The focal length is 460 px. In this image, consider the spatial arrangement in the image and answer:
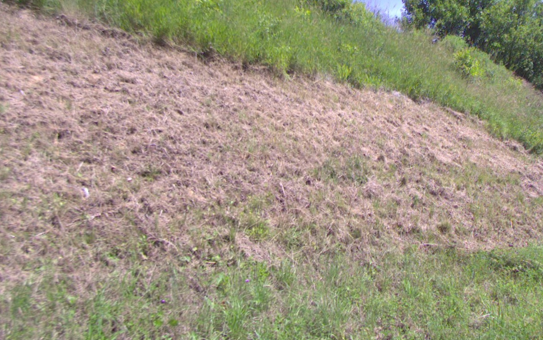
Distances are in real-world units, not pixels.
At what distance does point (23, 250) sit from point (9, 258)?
0.10 m

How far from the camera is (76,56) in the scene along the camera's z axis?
5541 mm

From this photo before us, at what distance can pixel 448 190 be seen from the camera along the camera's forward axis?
660 centimetres

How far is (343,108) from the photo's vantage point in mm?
7776

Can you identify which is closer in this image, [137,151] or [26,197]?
[26,197]

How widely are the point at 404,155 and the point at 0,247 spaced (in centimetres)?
552

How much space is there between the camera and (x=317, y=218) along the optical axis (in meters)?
4.60

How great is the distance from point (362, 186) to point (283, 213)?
56.1 inches

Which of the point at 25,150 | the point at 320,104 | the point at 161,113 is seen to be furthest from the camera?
the point at 320,104

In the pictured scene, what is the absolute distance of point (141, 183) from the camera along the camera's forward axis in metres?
4.20

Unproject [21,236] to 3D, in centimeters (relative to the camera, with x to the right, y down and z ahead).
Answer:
(-167, 44, 329)

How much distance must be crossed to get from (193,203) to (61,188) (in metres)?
1.05

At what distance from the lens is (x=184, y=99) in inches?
227

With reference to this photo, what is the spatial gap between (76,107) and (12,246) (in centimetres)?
191

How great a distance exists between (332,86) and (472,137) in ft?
11.0

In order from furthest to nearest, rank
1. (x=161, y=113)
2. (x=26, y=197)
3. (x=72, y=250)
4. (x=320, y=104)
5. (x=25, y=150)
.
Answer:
(x=320, y=104), (x=161, y=113), (x=25, y=150), (x=26, y=197), (x=72, y=250)

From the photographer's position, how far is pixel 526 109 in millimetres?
13013

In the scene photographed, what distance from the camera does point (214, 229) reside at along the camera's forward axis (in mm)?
4054

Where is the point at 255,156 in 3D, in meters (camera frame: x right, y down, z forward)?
(-0.18, -0.15, 5.32)

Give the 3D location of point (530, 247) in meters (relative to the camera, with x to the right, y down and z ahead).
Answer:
(3.28, 0.94, 5.48)

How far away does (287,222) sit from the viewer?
4.47 m

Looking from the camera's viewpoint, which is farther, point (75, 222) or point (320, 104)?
point (320, 104)
